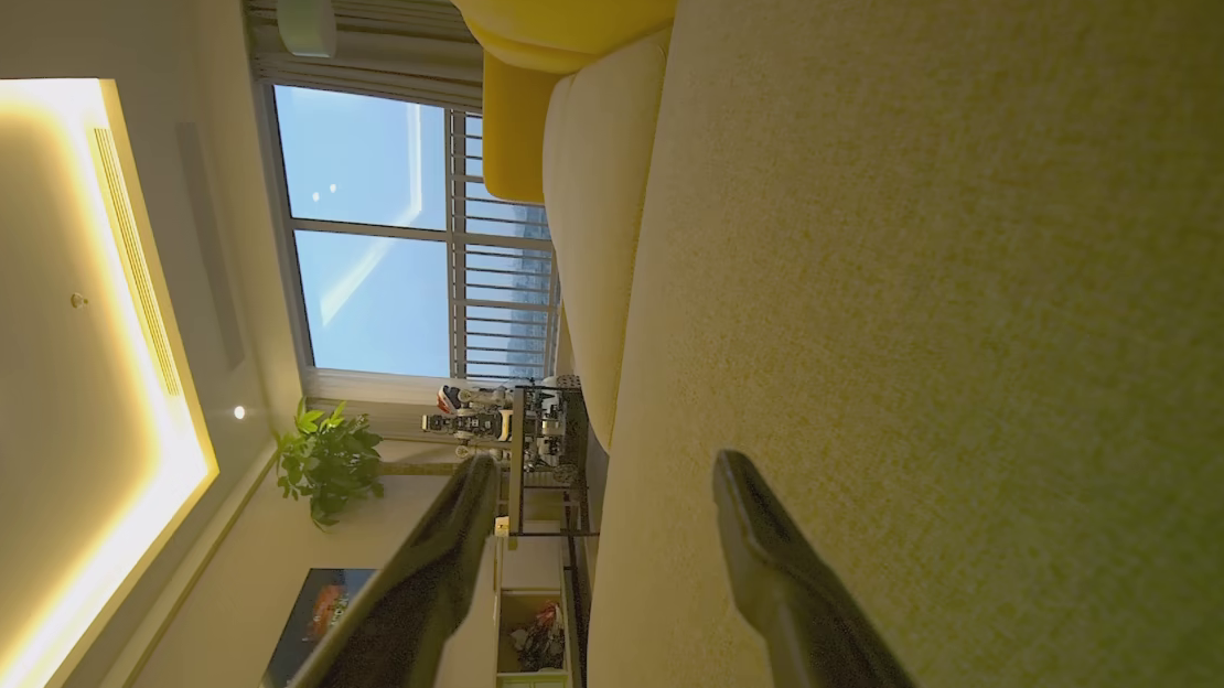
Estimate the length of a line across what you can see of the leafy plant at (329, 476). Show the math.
Actual size: about 75.3 cm
Endpoints: (327, 416), (331, 524)
Size in the image = sqrt((331 - 327)^2 + (524 - 416)^2) = 108 px
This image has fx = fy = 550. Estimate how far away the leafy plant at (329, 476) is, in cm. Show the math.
Distance from the camera = focal length * actual size / size in the image = 550 * 75.3 / 108 = 383.5 cm
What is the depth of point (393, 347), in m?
4.541
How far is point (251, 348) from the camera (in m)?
4.080
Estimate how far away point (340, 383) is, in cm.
447.9
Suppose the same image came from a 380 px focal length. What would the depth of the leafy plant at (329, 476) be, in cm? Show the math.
Distance from the camera = focal length * actual size / size in the image = 380 * 75.3 / 108 = 264.9 cm
